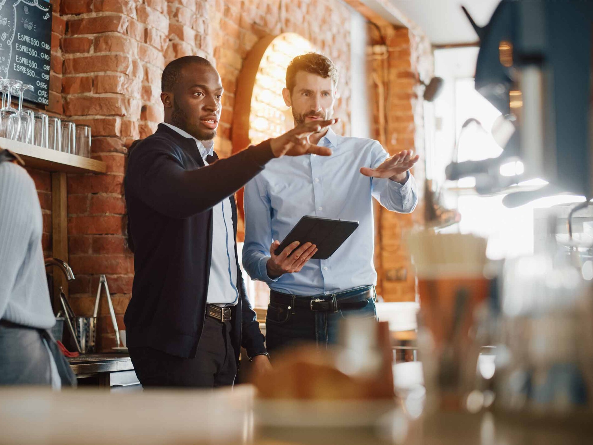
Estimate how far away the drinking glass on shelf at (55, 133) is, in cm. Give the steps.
Endpoints: (55, 116), (55, 150)
Real size ≈ 12.8 cm
Apparent size = 150 − 116 = 34 px
Focal length ≈ 740 px
Depth = focal length × real size ÷ apparent size = 740 × 12.8 ÷ 34 = 278.6 cm
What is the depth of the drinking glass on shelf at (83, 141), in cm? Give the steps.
Endpoints: (83, 124), (83, 156)
Real size ≈ 12.9 cm
Apparent size = 156 − 124 = 32 px
Depth = focal length × real size ÷ apparent size = 740 × 12.9 ÷ 32 = 298.3 cm
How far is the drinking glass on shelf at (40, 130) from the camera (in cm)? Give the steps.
Endpoints: (41, 112), (41, 146)
Real size ≈ 12.8 cm
Apparent size = 146 − 112 = 34 px
Depth = focal length × real size ÷ apparent size = 740 × 12.8 ÷ 34 = 278.6 cm
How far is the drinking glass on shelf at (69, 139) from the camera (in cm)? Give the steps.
Endpoints: (68, 121), (68, 153)
Real size ≈ 12.7 cm
Apparent size = 153 − 121 = 32 px
Depth = focal length × real size ÷ apparent size = 740 × 12.7 ÷ 32 = 293.7 cm
